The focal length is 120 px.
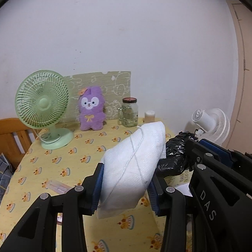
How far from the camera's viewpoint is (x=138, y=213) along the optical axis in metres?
0.22

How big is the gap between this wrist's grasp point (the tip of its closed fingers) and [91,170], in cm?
26.2

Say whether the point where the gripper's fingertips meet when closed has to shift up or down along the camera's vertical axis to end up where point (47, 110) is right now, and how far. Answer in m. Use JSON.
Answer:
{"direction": "up", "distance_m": 0.103}

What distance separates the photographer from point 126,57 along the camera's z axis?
0.57 meters

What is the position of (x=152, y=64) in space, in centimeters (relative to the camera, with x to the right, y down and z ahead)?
(15.1, -35.5, 61.0)

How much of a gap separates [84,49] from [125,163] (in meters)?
0.64

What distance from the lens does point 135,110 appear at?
0.59 m

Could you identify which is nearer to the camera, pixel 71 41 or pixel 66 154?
pixel 66 154

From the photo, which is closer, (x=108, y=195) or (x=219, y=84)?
(x=108, y=195)

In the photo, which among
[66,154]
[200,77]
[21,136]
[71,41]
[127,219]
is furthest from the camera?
[200,77]

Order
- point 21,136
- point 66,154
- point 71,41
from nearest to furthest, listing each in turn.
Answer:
1. point 66,154
2. point 71,41
3. point 21,136

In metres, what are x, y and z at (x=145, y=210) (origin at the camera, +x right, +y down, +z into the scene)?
(0.048, 0.198, 0.228)

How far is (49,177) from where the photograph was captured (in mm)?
302

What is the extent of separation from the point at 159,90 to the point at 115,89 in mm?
262

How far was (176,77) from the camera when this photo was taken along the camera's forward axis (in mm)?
665

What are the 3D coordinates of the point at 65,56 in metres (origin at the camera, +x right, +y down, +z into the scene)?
(-0.315, -0.378, 0.498)

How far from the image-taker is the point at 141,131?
0.359ft

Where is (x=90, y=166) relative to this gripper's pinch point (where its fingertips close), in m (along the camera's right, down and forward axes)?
(-0.115, 0.087, 0.236)

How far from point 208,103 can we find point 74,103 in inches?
38.17

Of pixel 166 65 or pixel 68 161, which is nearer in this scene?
pixel 68 161

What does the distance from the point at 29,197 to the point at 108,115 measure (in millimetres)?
578

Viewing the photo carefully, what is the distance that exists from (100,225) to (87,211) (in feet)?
0.69

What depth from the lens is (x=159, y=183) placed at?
0.08 meters

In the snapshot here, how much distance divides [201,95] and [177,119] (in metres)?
0.28

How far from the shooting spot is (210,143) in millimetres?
114

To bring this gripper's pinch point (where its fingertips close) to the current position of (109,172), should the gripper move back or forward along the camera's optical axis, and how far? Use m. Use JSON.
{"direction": "back", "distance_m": 0.037}

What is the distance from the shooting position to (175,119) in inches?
31.20
